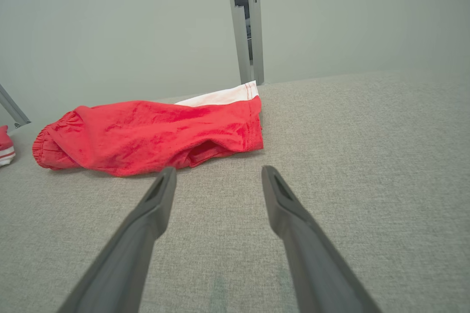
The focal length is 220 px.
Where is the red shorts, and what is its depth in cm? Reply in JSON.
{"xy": [150, 135], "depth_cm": 26.3}
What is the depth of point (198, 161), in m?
0.247
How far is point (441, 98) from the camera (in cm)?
26.7
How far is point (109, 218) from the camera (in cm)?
22.2
